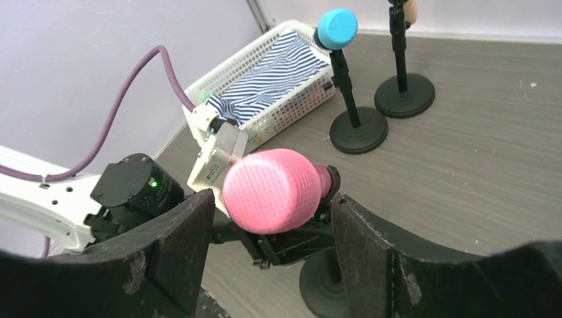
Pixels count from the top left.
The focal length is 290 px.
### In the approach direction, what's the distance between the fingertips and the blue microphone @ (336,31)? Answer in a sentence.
Moving straight along its axis, the tool tip reaches the level of the blue microphone @ (336,31) after 23.1 centimetres.

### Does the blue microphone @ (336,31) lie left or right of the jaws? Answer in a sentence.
Relative to my fingers, the blue microphone @ (336,31) is on my right.

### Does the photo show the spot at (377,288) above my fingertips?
No.

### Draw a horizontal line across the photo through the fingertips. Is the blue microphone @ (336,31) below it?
No.

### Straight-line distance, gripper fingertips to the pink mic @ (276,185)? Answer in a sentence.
The pink mic @ (276,185) is located 3.1 centimetres from the end effector's fingertips.

